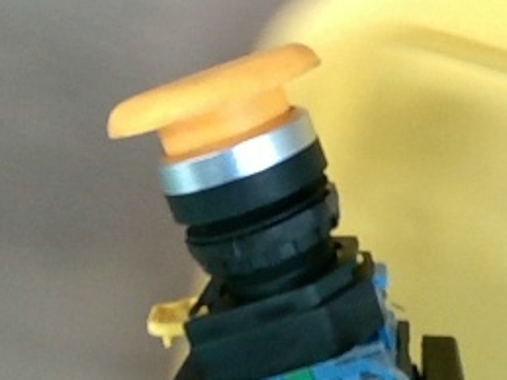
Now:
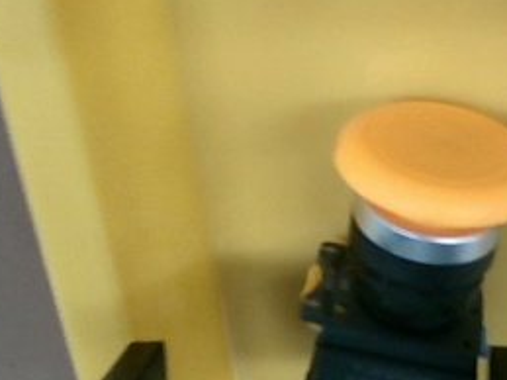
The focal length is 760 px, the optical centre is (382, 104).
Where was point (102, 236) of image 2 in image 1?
hidden
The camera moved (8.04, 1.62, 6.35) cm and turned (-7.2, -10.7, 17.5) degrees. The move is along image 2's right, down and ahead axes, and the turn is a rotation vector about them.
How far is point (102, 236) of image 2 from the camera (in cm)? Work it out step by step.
Match in image 1: hidden, so can't triangulate
Depth by eye ≈ 14.6 cm
